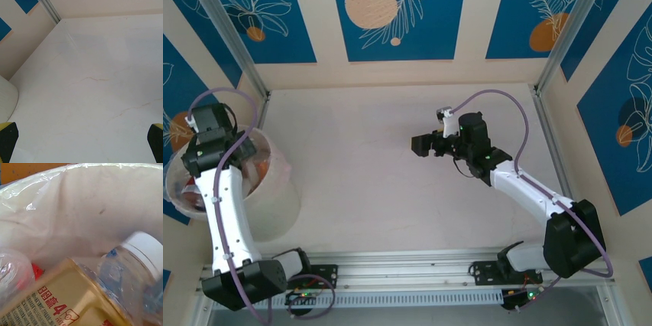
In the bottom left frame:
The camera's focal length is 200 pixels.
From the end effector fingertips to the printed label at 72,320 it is 0.9 cm.
